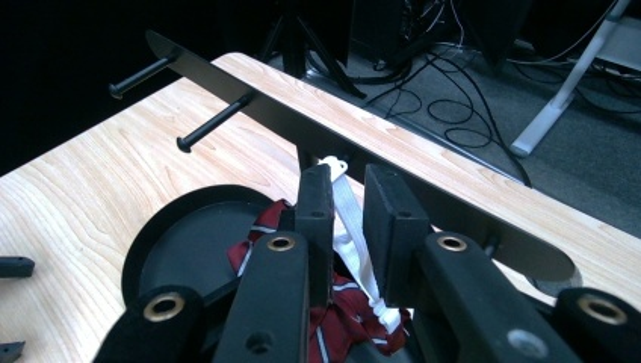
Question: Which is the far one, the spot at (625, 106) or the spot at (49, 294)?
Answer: The spot at (625, 106)

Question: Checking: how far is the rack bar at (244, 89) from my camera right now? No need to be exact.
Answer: Approximately 167 mm

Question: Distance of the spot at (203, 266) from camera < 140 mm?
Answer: Nope

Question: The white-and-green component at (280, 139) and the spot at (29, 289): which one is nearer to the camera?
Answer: White-and-green component not visible

